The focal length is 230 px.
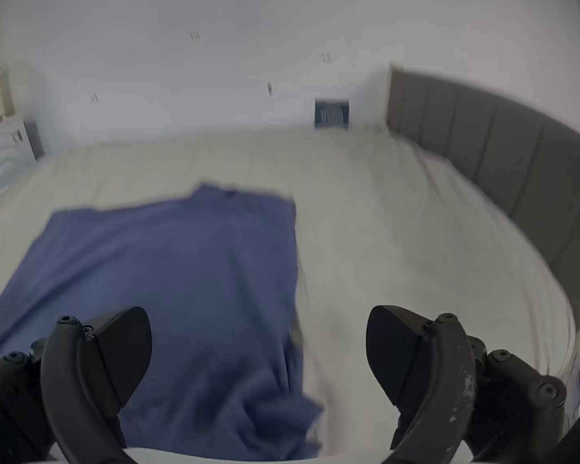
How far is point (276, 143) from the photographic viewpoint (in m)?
0.798

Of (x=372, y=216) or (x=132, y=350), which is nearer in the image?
(x=132, y=350)

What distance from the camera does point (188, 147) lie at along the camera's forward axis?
781 millimetres

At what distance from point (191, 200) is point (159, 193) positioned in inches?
4.14

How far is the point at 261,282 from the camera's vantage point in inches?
13.66

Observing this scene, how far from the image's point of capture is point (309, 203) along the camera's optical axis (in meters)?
0.498

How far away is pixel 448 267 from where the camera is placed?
0.360 metres

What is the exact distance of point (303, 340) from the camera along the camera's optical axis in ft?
0.931

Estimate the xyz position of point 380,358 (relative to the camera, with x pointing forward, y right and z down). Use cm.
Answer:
(9.0, 4.2, 5.7)

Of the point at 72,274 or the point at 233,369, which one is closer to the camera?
the point at 233,369

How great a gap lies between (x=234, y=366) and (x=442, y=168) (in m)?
0.722

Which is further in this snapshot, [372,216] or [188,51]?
[188,51]

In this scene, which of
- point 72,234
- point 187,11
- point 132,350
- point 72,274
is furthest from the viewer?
point 187,11

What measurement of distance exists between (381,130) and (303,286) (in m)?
0.932

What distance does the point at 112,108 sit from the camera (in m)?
0.844

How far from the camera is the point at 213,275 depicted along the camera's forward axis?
13.75 inches

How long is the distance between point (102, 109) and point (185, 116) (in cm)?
51.9

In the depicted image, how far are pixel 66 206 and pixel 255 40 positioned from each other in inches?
39.41

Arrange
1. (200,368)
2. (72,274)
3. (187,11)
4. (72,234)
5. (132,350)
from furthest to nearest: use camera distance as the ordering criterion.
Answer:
1. (187,11)
2. (72,234)
3. (72,274)
4. (200,368)
5. (132,350)

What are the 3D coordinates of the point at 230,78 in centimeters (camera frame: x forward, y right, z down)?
(87.5, -26.1, -70.5)

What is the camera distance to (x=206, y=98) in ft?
3.005

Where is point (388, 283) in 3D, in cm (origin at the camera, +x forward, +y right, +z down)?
(34.9, 15.9, 8.5)

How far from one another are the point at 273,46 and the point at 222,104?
0.372 metres
